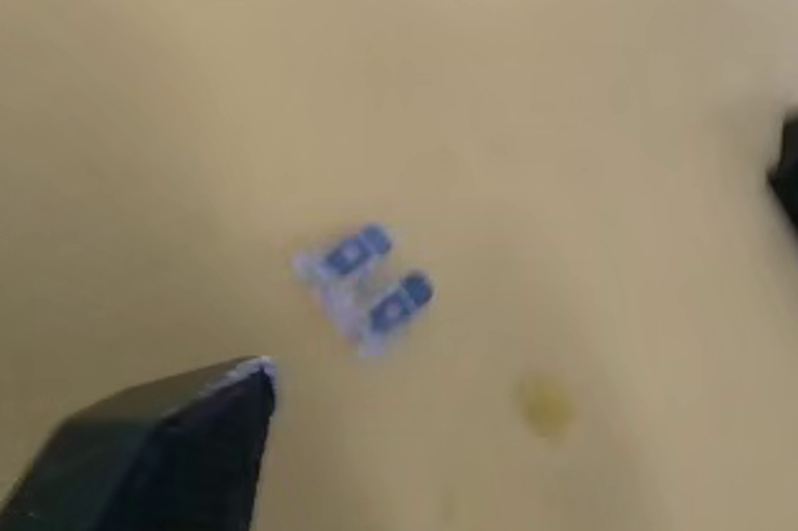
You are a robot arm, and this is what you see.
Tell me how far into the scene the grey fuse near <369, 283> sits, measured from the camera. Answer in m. 0.143 m
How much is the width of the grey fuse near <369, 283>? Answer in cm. 1.5 cm
